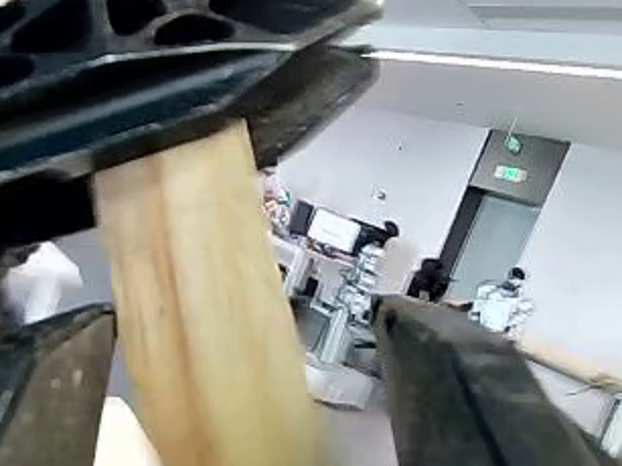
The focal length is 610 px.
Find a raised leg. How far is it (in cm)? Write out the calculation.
Position in the image: (205, 260)
Endpoints: (156, 453), (315, 405)
Size in pixels = sqrt((315 - 156)^2 + (453 - 405)^2) = 166 px
Real size: about 2.5 cm
Distance = focal length * real size / size in pixels = 610 * 2.5 / 166 = 9.2 cm
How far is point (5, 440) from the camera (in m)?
0.063
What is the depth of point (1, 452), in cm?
6.2
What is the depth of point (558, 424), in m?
0.064
